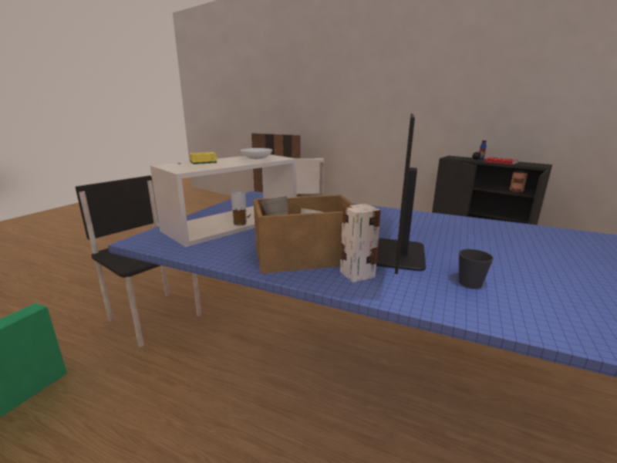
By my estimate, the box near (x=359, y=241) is 0.89 metres from the camera.
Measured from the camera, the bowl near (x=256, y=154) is 1.35 metres away.
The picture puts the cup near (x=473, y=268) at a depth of 0.88 metres.
